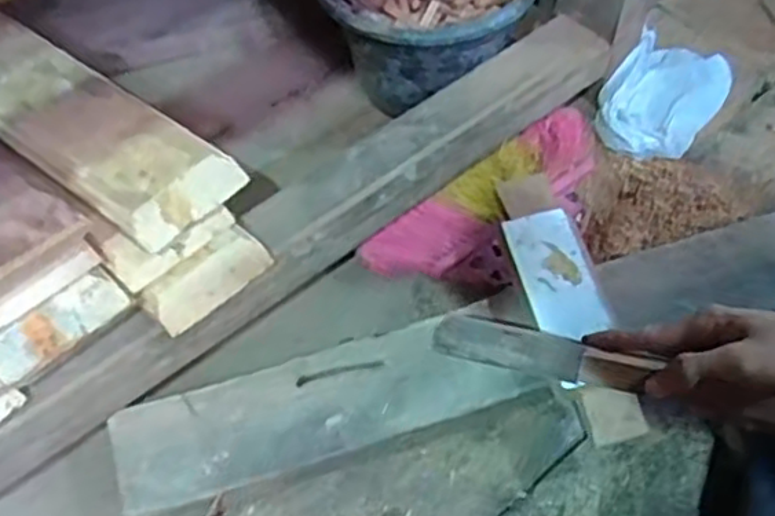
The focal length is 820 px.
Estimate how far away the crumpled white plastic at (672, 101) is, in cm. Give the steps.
Edge pixels: (695, 51), (617, 153)
True span ≈ 15.0 cm
Apparent span = sqrt((695 - 617)^2 + (153 - 51)^2) = 128 px
Distance from the camera = focal length * true span / apparent span = 820 * 15.0 / 128 = 96.1 cm
